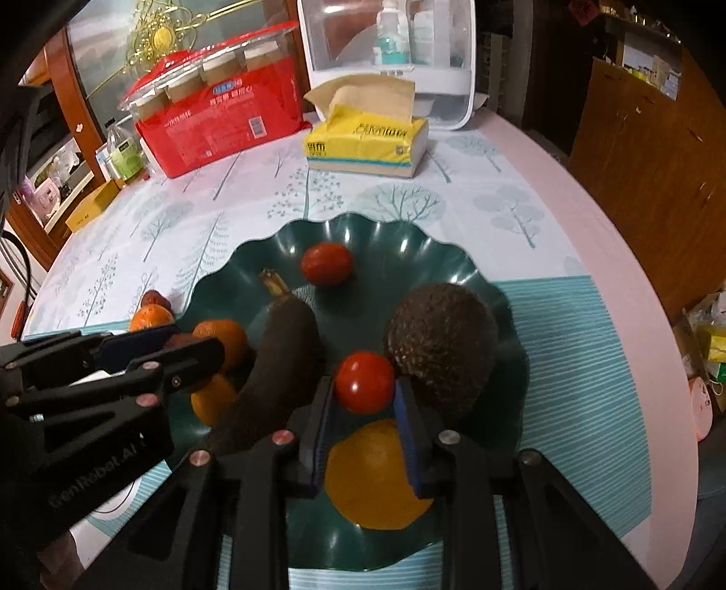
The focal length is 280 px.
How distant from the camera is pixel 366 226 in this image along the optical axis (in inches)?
8.29

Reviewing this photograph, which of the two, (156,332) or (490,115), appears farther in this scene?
(490,115)

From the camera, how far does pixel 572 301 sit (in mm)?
184

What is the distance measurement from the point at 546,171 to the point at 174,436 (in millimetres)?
499

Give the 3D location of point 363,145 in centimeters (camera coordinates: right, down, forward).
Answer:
(-0.1, -18.2, 26.5)

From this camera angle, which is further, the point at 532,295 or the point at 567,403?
the point at 532,295

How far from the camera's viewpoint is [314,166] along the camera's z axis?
310 mm

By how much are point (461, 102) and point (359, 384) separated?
0.432 metres

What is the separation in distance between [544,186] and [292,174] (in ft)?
1.067

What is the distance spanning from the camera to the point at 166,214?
1.053 feet

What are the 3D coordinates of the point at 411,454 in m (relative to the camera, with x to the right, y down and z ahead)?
(0.015, 0.044, 0.077)

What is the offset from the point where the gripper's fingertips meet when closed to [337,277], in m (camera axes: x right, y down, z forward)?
(-0.020, -0.060, 0.062)

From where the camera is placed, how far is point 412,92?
232 mm

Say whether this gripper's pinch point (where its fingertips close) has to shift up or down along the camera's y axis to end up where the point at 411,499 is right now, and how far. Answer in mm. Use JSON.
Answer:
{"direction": "down", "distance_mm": 39}

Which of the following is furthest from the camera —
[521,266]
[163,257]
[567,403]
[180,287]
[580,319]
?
[163,257]

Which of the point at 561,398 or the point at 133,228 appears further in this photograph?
the point at 133,228

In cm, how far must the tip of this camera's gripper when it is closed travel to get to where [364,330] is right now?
5.8

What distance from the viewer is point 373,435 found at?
11.1 centimetres

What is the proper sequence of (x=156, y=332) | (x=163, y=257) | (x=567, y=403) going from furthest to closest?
(x=163, y=257) → (x=567, y=403) → (x=156, y=332)

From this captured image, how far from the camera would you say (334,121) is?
0.860 ft

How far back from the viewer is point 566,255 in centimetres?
21.1

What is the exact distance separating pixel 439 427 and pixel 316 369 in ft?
0.284

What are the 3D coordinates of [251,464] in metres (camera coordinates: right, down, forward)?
(-0.032, 0.043, 0.065)

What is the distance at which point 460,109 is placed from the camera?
32.7 cm

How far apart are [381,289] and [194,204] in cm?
31.3

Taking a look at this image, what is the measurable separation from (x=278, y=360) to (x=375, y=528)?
0.319ft

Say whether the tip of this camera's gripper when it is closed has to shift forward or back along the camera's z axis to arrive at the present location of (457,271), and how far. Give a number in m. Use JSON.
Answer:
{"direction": "forward", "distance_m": 0.055}
